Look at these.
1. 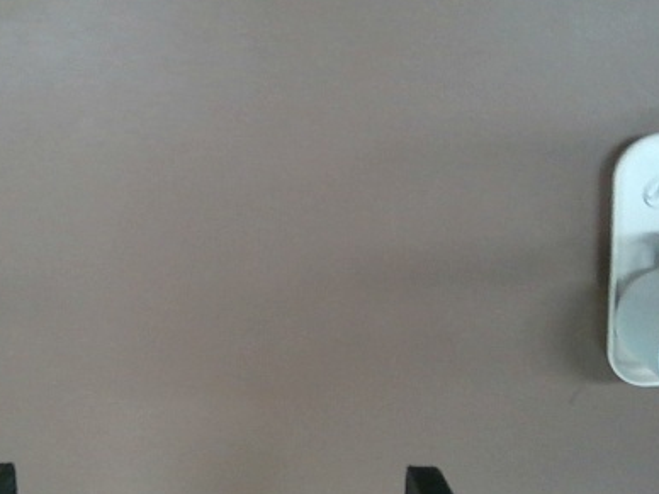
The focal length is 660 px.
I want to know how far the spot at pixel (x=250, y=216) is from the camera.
Its depth is about 56.6 centimetres.
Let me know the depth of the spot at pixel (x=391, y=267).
The camera is 58.5 centimetres from the spot at pixel (x=391, y=267).
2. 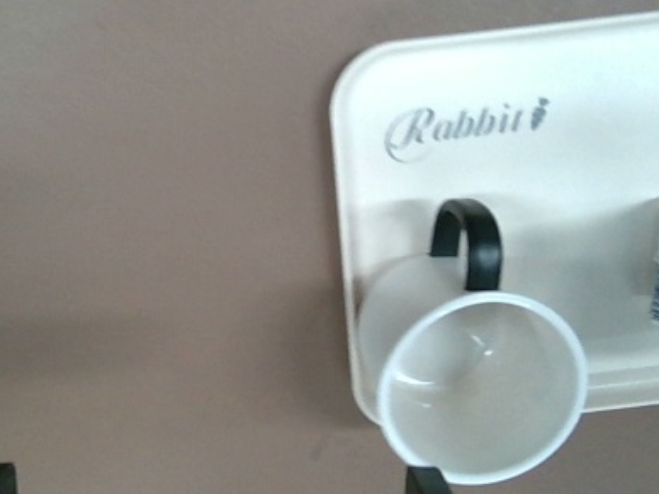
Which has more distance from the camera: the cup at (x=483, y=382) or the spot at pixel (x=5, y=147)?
The cup at (x=483, y=382) is farther.
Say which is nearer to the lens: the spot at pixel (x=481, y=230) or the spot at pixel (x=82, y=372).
The spot at pixel (x=481, y=230), it seems.
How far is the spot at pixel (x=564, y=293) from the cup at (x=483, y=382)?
Looks like 7.0 centimetres.
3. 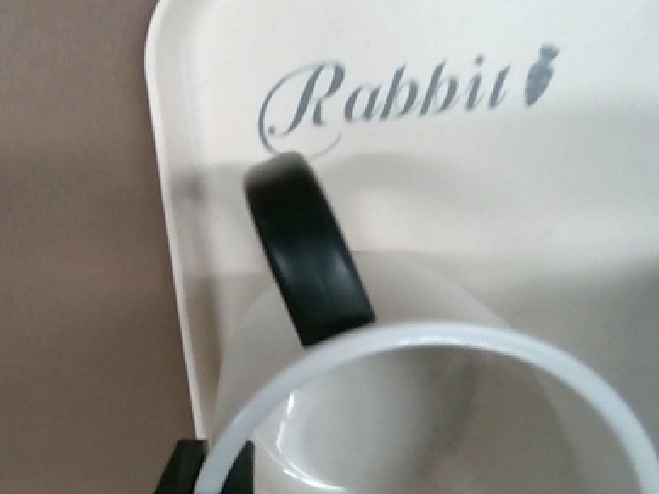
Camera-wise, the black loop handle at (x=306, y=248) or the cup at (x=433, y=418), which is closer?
the black loop handle
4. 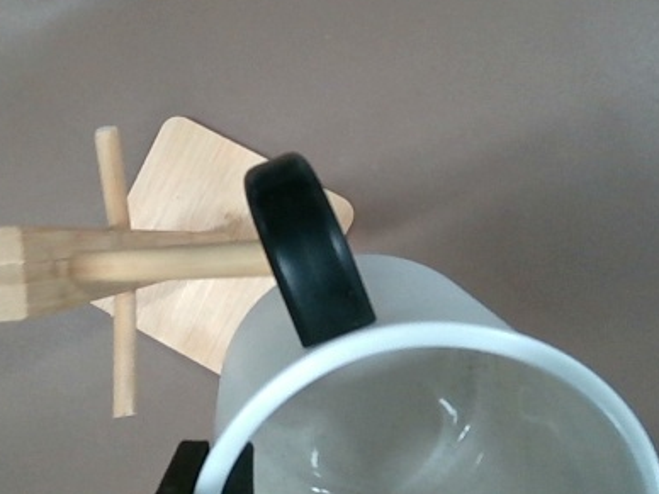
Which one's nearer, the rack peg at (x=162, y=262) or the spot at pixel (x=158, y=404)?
The rack peg at (x=162, y=262) sits closer.
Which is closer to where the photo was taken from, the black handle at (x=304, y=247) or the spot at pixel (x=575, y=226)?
That would be the black handle at (x=304, y=247).
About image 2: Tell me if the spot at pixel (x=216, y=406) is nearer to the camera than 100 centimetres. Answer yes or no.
yes
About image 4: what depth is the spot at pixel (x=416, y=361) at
Looks like 20.0 centimetres.
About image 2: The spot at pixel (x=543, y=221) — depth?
Its depth is about 38.1 centimetres.
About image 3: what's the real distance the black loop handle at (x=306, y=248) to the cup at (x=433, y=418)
Straight line: 10.8 centimetres.
